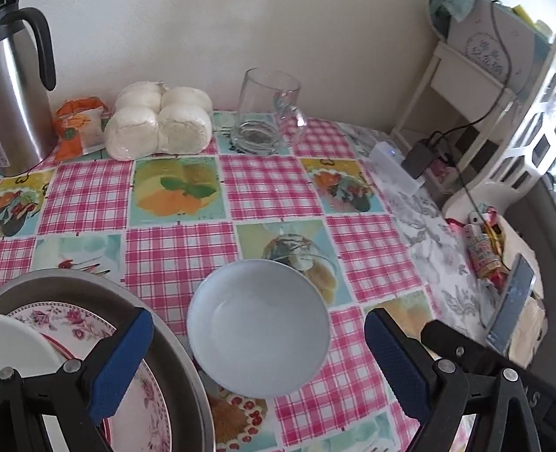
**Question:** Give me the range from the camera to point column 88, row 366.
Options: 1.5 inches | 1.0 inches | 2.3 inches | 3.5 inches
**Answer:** 2.3 inches

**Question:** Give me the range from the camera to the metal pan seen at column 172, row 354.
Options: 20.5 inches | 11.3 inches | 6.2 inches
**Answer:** 6.2 inches

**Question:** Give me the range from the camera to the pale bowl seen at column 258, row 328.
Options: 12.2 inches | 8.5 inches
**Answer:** 8.5 inches

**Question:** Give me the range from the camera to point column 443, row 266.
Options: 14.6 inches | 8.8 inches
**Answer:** 14.6 inches

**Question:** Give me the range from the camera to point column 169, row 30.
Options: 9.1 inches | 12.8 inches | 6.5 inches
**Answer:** 12.8 inches

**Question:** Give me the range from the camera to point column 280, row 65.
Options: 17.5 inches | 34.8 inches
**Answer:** 17.5 inches

